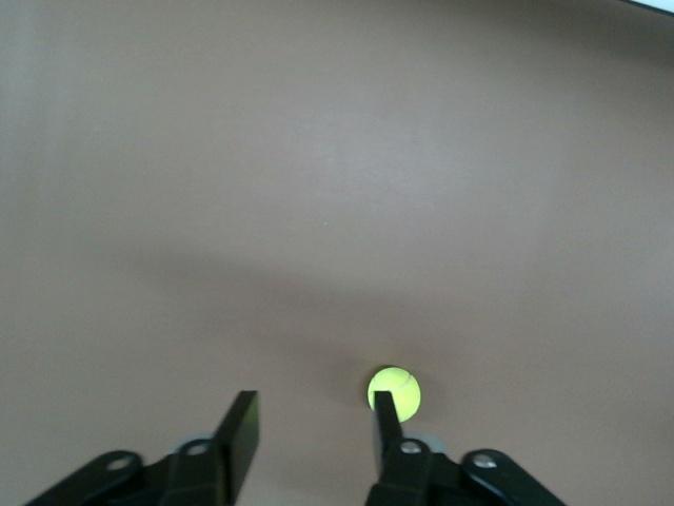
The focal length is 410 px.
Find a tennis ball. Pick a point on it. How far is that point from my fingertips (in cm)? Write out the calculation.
Where the fingertips would meet: at (314, 412), depth ≈ 16.4 cm
Tennis ball: at (394, 380), depth ≈ 52.0 cm
Forward = object depth − fingertip depth = 52.0 − 16.4 = 35.6 cm
Right of the fingertips ≈ 7.9 cm
Down from the fingertips ≈ 9.4 cm
Straight-line distance = √(forward² + right² + down²) = √(35.6² + 7.9² + 9.4²) = 37.7 cm
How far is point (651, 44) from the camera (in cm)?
49.4
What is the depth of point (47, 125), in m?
0.496
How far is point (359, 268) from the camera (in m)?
0.521
